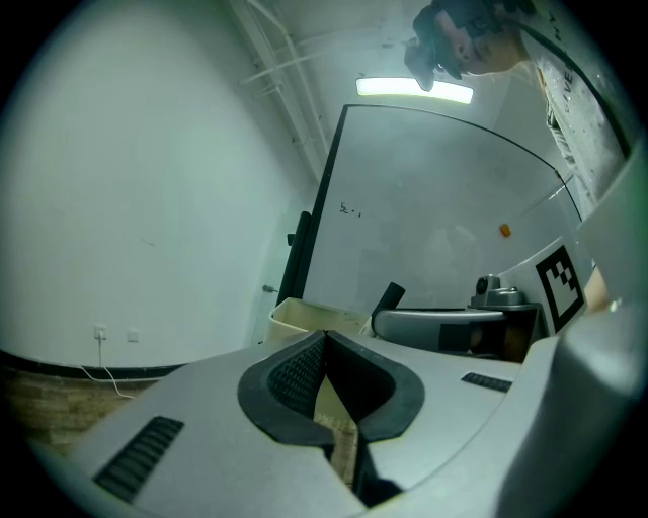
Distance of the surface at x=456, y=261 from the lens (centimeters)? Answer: 23.2cm.
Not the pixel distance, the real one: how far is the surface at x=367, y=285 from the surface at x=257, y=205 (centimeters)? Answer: 188.8cm.
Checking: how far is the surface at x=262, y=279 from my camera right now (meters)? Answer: 1.912m.
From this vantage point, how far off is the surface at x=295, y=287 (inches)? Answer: 10.1in.
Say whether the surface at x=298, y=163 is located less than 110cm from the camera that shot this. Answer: Nope.
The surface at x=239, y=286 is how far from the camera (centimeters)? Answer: 160.0cm.
